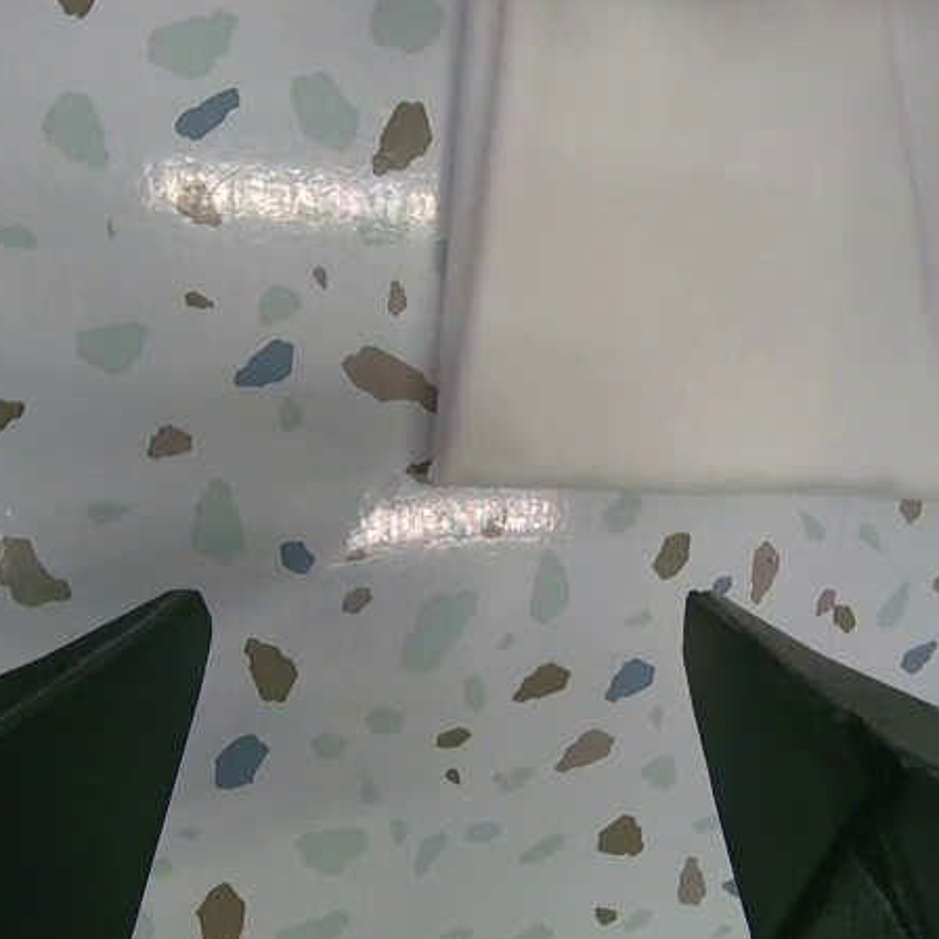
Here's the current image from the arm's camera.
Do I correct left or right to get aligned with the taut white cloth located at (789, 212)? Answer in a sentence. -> To line up with the taut white cloth located at (789, 212), the gripper must shift right.
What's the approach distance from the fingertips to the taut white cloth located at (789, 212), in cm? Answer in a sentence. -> The gripper's remaining advance to be level with the taut white cloth located at (789, 212) is 15 centimeters.
